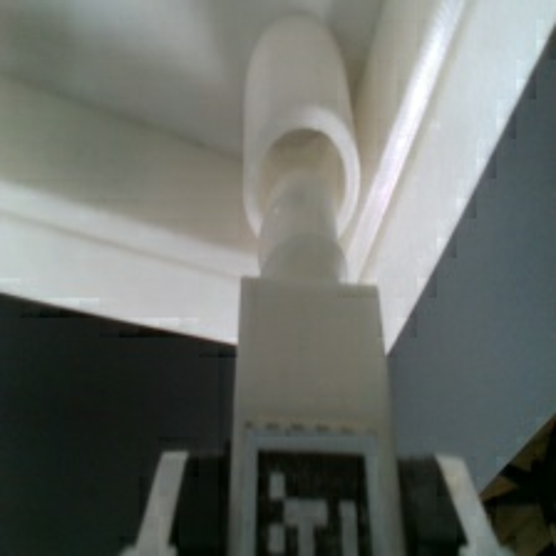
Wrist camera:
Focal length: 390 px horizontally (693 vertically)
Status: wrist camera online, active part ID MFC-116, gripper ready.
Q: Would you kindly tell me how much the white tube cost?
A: I can't tell its price from the photo.
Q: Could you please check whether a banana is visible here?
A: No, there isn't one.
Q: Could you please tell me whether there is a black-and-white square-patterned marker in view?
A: Yes, there is.
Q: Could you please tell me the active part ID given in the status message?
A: MFC-116
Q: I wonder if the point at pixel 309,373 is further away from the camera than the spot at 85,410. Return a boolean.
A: False
